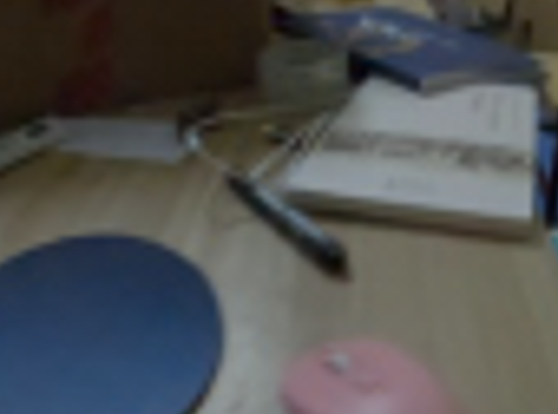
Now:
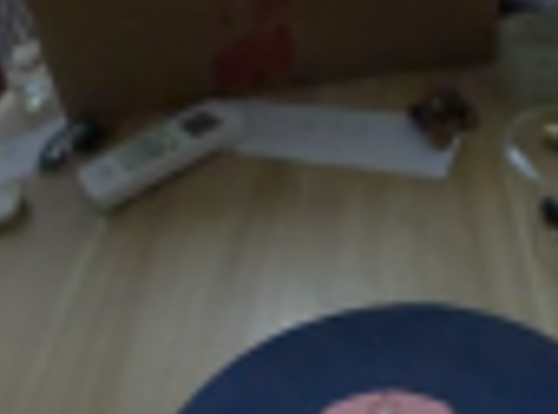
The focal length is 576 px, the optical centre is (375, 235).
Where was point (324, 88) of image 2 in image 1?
[136, 107]
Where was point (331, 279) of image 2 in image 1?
[71, 223]
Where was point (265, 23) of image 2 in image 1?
[92, 56]
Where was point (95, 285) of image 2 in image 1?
out of view
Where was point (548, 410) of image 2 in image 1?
[153, 295]
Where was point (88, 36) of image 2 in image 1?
out of view
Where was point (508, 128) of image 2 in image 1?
[246, 128]
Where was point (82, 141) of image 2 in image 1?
out of view
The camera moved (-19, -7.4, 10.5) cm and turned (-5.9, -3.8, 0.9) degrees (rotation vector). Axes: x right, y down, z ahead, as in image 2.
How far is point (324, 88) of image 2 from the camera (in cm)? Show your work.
Same point in image 1: (136, 107)
Lens distortion: too large to triangulate
Estimated depth: about 49.6 cm
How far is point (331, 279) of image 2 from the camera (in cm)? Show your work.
Same point in image 1: (71, 223)
Lens distortion: too large to triangulate
Estimated depth: about 31.9 cm
